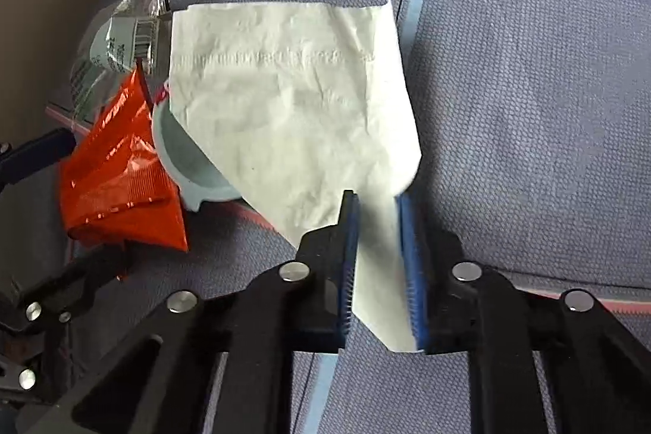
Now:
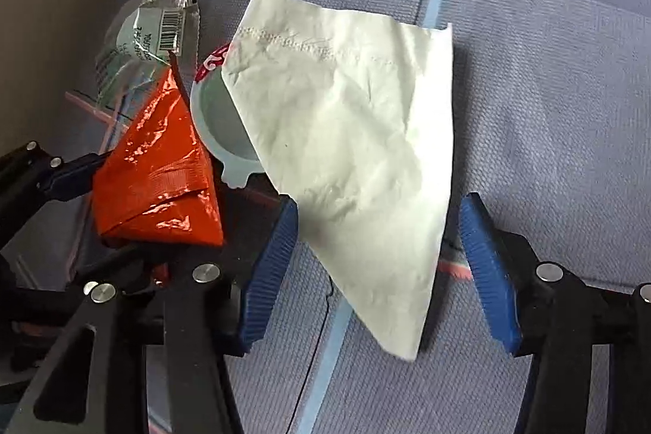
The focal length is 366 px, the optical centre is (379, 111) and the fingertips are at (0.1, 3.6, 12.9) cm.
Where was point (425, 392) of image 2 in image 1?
[425, 403]
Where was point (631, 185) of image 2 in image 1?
[630, 183]
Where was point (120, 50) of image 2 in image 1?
[94, 62]
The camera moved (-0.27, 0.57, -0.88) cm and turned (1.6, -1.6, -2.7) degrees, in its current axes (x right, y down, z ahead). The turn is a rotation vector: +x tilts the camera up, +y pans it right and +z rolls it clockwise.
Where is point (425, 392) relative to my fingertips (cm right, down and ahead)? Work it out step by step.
Same point in image 1: (425, 403)
Lens distortion: too large to triangulate
Depth ≈ 10.9 cm
Right of the camera ≈ 1.8 cm
Down from the camera ≈ 10.7 cm
From the fingertips = (right, down, depth) − fingertips = (1.8, 10.7, 10.9) − (0.1, 3.6, 12.9) = (1.7, 7.1, -2.0) cm
Between the fingers? no
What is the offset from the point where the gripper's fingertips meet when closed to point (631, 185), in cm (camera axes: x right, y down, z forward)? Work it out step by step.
Same point in image 1: (630, 183)
Lens distortion: large, but it has little effect on this depth
With the camera's turn undone = (630, 183) rotated by (-1.6, 1.6, 2.7) degrees = (643, 208)
Disparity in y = 208 − 185 = 23 px
Pixels from centre = 208 − 111 = 97 px
Depth = (focal length × move down − pixels from centre × move ahead) / disparity = (366 × 0.57 − 97 × (-0.88)) / 23 = (208.62 − (-85.36)) / 23 = 293.98 / 23 = 12.8 cm
Right of the camera ≈ 10.9 cm
Down from the camera ≈ 3.2 cm
From the fingertips = (right, down, depth) − fingertips = (10.9, 3.2, 12.8) − (0.1, 3.6, 12.9) = (10.8, -0.4, -0.1) cm
Between the fingers? no
